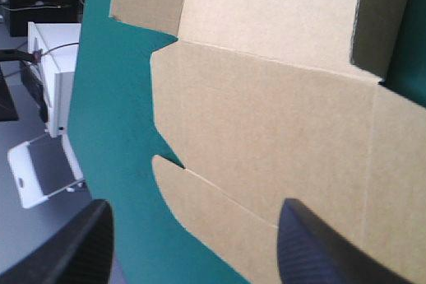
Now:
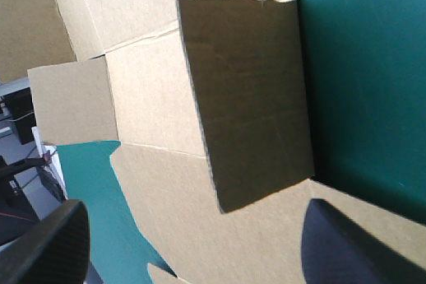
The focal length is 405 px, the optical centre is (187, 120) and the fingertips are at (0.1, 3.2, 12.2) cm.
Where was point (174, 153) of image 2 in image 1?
[240, 54]
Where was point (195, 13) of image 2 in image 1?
out of view
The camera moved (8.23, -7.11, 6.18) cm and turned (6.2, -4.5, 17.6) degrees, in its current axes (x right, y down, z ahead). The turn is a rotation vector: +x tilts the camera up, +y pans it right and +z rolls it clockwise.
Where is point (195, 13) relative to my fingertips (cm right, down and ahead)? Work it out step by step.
In image 1: out of view, so can't triangulate
Depth: about 15.8 cm
Right of the camera = (x - centre x) * depth / focal length = (195 - 187) * 15.8 / 405 = 0.3 cm
Down from the camera = (y - centre y) * depth / focal length = (13 - 120) * 15.8 / 405 = -4.2 cm
Offset = (right, down, depth) - fingertips = (0.3, -4.2, 15.8) - (0.1, 3.2, 12.2) = (0.2, -7.4, 3.6) cm
Between the fingers? no
